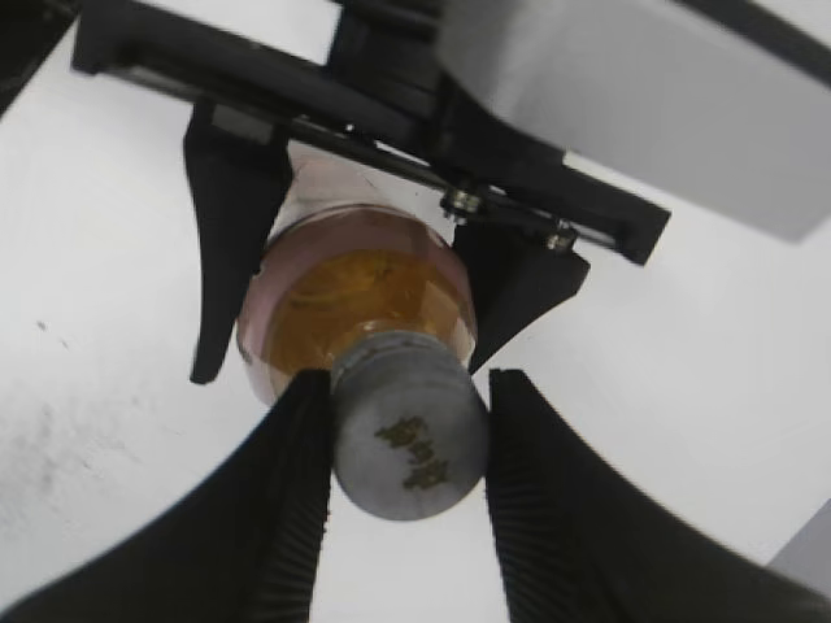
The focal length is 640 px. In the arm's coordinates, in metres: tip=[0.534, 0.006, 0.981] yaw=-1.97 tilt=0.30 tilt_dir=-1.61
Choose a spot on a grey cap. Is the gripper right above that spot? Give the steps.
Grey cap: pixel (409, 441)
Spot straight below the gripper: (412, 420)
Error right in the picture ≈ -0.004 m
Error up in the picture ≈ 0.005 m, ignoring height (the point only appears below the landing spot because of the viewpoint)
Picture right, in the arm's axes = (cos(yaw), sin(yaw)) = (cos(-1.97), sin(-1.97)) = (-0.389, -0.921)
Picture up, in the arm's axes = (-sin(yaw), cos(yaw)) = (0.921, -0.389)
Move = error right × picture right + error up × picture up = -0.004 × (-0.389, -0.921) + 0.005 × (0.921, -0.389) = (0.006, 0.002) m
New position = tip + move = (0.534, 0.006) + (0.006, 0.002) = (0.540, 0.008) m
Length of the move = √(0.006² + 0.002²) = 0.006 m
Lined up (within 0.02 m)? 0.006 < 0.02, so yes
